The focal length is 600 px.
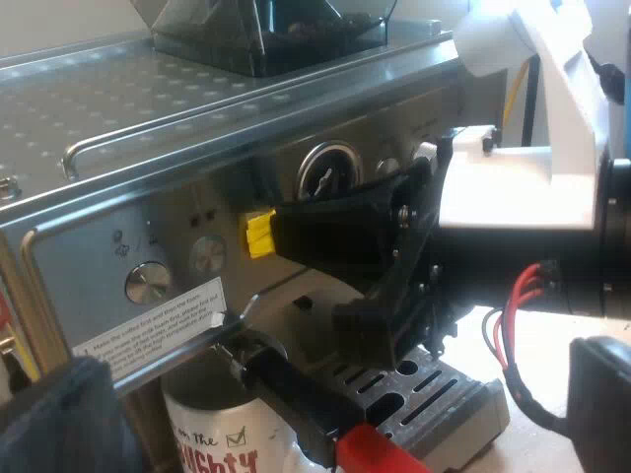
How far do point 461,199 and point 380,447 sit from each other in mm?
116

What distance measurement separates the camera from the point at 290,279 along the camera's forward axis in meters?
0.30

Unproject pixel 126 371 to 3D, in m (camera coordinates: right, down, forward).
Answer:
(-0.084, 0.051, 0.256)

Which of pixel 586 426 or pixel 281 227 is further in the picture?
pixel 281 227

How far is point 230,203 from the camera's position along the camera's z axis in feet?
0.86

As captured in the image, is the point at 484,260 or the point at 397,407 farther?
the point at 397,407

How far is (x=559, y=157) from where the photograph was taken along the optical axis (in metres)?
0.22

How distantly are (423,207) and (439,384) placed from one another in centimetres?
27.8

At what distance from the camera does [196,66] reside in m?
0.36

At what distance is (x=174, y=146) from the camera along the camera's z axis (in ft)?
0.80

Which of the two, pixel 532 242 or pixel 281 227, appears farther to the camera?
pixel 281 227

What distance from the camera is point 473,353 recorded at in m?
0.59

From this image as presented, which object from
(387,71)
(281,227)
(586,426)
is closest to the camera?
(586,426)

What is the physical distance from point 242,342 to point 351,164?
11.4cm

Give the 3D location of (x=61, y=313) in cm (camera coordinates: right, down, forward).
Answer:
(-9.9, 2.4, 22.7)

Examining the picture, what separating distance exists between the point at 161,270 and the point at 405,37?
0.22m

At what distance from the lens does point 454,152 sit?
0.820 ft

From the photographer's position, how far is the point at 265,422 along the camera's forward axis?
36.5 cm

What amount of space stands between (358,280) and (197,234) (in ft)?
0.24

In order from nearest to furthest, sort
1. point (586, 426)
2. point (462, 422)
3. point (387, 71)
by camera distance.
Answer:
1. point (586, 426)
2. point (387, 71)
3. point (462, 422)

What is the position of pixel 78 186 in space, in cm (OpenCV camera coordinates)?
(-8.9, -2.3, 21.7)

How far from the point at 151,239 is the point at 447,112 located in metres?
0.19

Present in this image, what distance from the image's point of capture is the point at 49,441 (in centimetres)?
9.6
